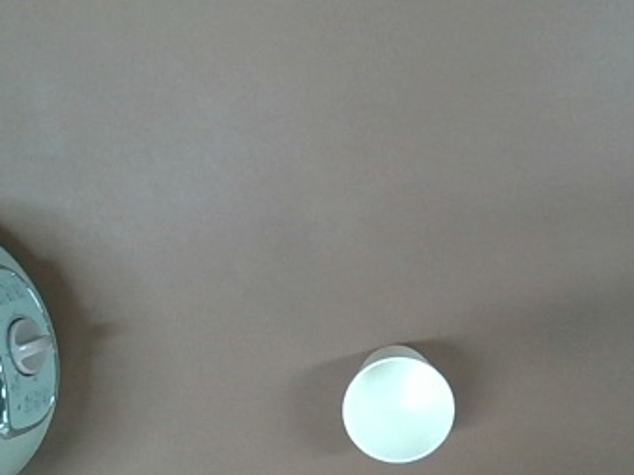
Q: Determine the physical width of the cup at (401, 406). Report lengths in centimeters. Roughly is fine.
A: About 8 cm
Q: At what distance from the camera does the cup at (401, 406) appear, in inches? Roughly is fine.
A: About 20 in
